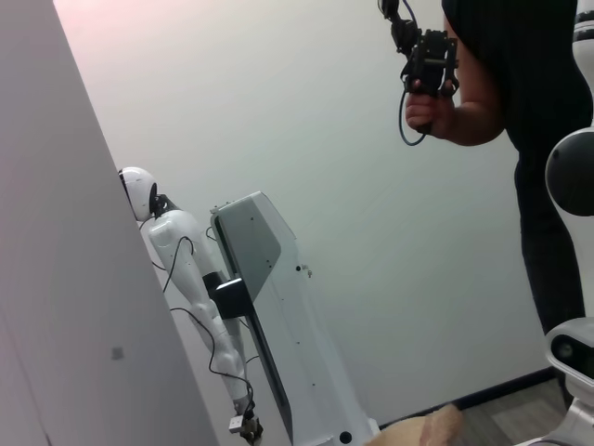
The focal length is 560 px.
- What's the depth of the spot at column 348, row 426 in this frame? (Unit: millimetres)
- Roughly 2115 millimetres from the viewpoint.
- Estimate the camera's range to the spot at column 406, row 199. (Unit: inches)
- Estimated at 106.6 inches.
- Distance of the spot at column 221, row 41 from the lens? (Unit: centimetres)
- Maybe 268.8 centimetres.
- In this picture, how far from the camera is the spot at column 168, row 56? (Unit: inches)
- Its depth is about 106.0 inches.
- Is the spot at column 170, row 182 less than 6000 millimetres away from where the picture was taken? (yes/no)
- yes
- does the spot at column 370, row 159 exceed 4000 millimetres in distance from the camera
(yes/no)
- no
